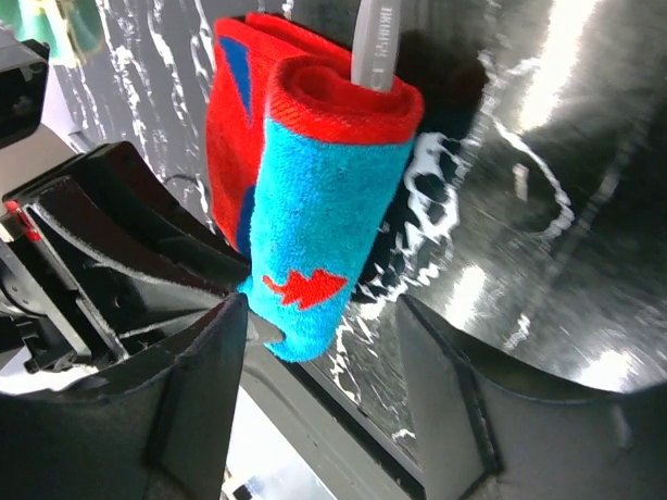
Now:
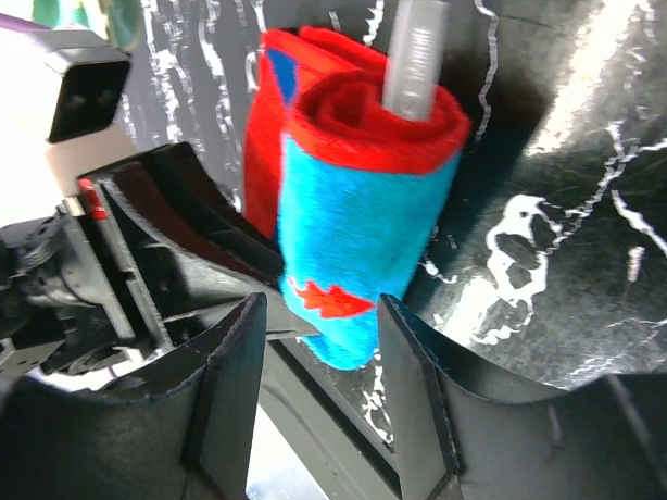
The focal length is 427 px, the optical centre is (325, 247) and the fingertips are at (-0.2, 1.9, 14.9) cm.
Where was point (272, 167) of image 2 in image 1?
[234, 152]
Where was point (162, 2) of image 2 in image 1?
out of view
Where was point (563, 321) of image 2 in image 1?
[475, 248]
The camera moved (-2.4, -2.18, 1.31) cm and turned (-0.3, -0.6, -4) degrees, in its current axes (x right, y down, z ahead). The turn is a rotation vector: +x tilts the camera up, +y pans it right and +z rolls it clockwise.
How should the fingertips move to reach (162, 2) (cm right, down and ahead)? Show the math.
Same point in image 1: out of view, so can't triangulate
Estimated depth: about 29.2 cm
Right of the camera: about -11.3 cm
Down from the camera: about -16.9 cm
Offset = (right, down, depth) - fingertips = (-11.3, -16.9, 29.2) - (-0.2, 1.9, 14.9) = (-11.1, -18.8, 14.3) cm
Between the fingers? no
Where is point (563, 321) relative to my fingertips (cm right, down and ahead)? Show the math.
Same point in image 1: (475, 248)
Lens distortion: small
Corrected for the turn = (475, 248) rotated by (0.3, 0.6, 4) degrees = (480, 256)
Disparity in x = 480 - 563 = -83 px
Pixels from centre = 480 - 325 = 155 px
Depth = (focal length * move right - pixels from centre * move ahead) / disparity = (427 * (-2.4) - 155 * 1.31) / (-83) = (-1024.8 - 203.05) / (-83) = -1227.85 / (-83) = 14.8 cm
Right of the camera = (x - centre x) * depth / focal length = (563 - 325) * 14.8 / 427 = 8.2 cm
Down from the camera = (y - centre y) * depth / focal length = (321 - 247) * 14.8 / 427 = 2.6 cm
Offset = (right, down, depth) - fingertips = (8.2, 2.6, 14.8) - (-0.2, 1.9, 14.9) = (8.4, 0.7, -0.1) cm
Between the fingers? no
